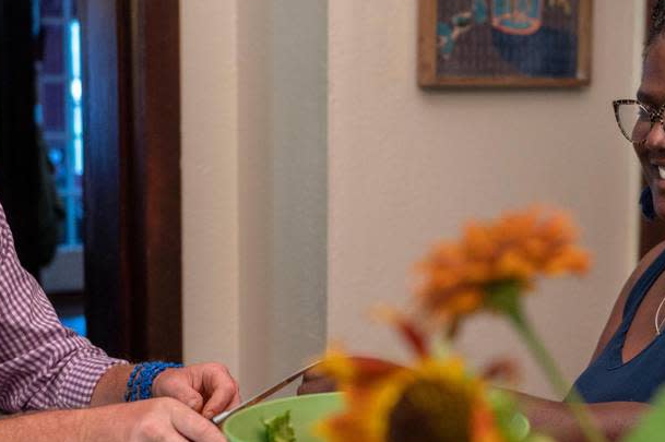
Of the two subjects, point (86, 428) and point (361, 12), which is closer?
point (86, 428)

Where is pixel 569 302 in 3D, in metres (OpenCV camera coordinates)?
(0.59, 0.20, 3.08)

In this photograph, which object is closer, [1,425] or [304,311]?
[1,425]

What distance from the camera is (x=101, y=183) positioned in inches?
111

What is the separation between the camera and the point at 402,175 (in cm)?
279

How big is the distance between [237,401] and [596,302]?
1.64 metres

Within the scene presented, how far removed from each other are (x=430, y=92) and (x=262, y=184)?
435 millimetres

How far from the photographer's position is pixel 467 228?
0.42 metres

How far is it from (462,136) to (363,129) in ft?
0.91

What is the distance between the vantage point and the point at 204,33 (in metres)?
2.80

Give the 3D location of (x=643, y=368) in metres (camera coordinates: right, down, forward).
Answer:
(0.41, 0.20, 1.64)

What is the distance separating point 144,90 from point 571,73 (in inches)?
40.5

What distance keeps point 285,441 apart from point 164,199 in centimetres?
168

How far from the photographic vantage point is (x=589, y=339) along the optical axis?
3129 mm

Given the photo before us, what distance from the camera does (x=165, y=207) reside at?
2754 mm

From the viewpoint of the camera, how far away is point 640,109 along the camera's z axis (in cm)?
168

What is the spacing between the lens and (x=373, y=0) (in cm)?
271

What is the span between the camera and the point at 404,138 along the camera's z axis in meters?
2.78

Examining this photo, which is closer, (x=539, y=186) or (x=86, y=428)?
(x=86, y=428)

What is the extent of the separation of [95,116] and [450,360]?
8.27 ft

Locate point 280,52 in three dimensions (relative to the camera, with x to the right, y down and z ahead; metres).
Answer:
(-0.12, -0.37, 2.76)
